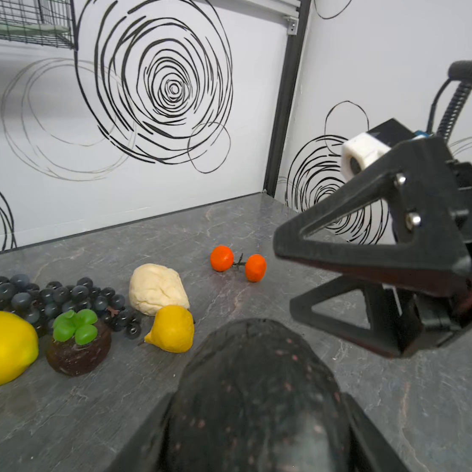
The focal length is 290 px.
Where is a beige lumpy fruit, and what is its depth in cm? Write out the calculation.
Pixel: (155, 288)
Endpoints: (129, 293), (181, 283)
Apparent size = √((181 − 129)² + (293 − 283)²) = 53 px
Real size ≈ 6.9 cm
Distance from the camera = focal length × real size ÷ apparent size = 290 × 6.9 ÷ 53 = 37.8 cm
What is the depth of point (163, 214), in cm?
67.1
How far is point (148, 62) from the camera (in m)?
0.533
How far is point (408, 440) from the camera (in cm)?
32.1
